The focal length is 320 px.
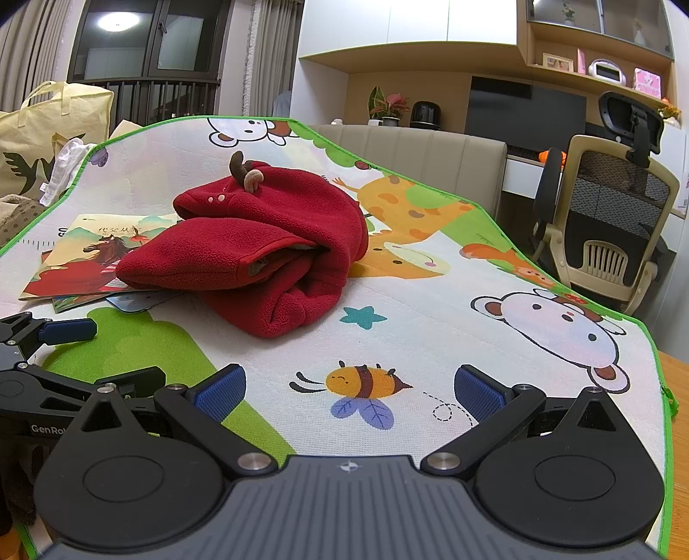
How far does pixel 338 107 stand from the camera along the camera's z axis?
86.63 inches

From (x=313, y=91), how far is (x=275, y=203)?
2.147 meters

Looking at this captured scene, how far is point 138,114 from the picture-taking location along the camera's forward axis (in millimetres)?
1809

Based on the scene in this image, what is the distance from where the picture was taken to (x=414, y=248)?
57.2 centimetres

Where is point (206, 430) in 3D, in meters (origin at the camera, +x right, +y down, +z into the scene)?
(-0.034, 0.032, 0.065)

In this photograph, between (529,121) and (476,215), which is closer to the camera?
(476,215)

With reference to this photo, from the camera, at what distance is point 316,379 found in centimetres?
21.9

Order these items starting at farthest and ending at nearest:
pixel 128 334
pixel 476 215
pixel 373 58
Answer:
pixel 373 58
pixel 476 215
pixel 128 334

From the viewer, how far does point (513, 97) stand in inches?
54.83

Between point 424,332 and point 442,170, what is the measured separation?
129.2cm

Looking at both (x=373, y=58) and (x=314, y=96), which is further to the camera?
(x=314, y=96)

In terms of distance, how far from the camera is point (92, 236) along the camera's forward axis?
0.382 m

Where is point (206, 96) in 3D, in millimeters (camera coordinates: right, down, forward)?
(-1226, -1668, 2163)

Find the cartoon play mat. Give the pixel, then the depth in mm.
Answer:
(431, 301), 353 mm

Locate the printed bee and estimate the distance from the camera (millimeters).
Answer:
(366, 381), 222 millimeters

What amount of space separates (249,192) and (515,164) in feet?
4.314

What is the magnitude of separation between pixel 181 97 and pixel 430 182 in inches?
85.52

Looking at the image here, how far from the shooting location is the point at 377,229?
66.8 cm

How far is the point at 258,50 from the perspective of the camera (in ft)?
7.068
